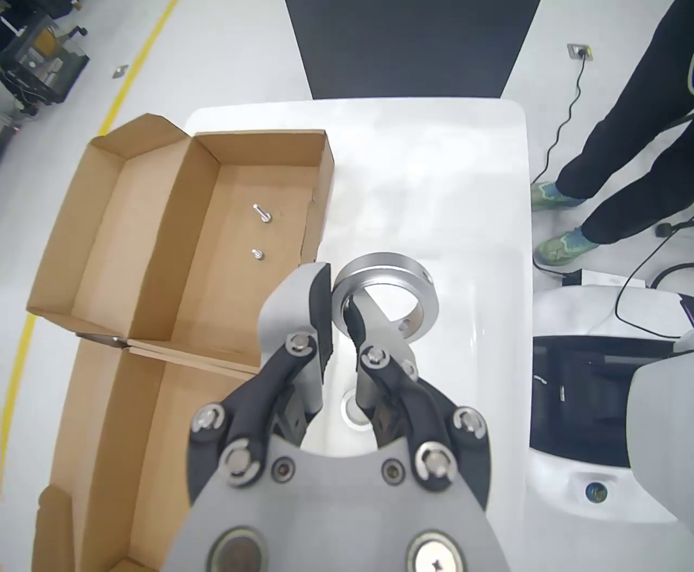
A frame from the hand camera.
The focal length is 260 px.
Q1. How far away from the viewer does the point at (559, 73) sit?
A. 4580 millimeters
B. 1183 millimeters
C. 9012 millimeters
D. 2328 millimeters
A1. B

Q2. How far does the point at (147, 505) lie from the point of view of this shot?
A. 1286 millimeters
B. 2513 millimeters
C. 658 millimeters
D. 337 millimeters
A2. D

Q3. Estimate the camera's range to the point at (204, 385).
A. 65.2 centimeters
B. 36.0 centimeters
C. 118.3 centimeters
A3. B

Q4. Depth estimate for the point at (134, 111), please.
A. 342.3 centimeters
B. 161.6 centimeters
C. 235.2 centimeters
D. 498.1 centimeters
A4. B

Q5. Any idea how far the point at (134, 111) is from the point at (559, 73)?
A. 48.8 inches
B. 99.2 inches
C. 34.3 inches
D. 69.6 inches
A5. B

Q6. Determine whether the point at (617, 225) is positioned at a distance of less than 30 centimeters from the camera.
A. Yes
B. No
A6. B

